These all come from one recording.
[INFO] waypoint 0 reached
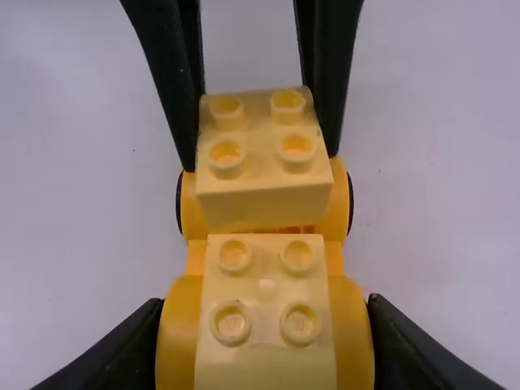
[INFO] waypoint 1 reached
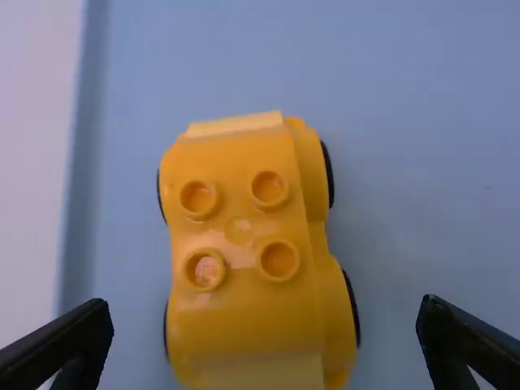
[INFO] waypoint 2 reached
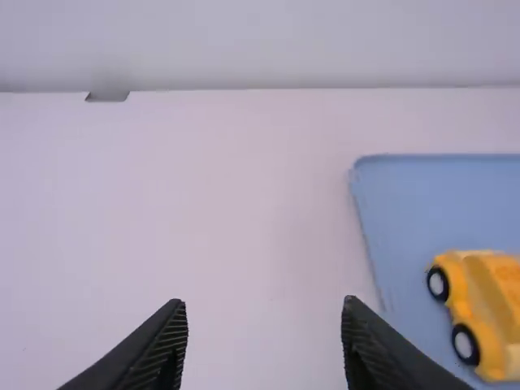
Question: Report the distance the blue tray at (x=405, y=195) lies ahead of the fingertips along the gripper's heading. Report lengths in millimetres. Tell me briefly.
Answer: Still 248 mm.

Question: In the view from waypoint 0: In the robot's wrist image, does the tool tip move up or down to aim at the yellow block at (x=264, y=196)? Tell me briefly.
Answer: Shift up, then it points at the yellow block at (x=264, y=196).

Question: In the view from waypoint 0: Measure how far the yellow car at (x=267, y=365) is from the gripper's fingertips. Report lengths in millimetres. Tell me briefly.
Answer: About 27 mm.

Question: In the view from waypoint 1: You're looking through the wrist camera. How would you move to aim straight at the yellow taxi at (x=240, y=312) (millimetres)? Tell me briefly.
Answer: 6 mm left and 15 mm up should do it.

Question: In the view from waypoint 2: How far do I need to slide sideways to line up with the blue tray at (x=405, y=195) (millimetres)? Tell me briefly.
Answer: Probably 158 mm right.

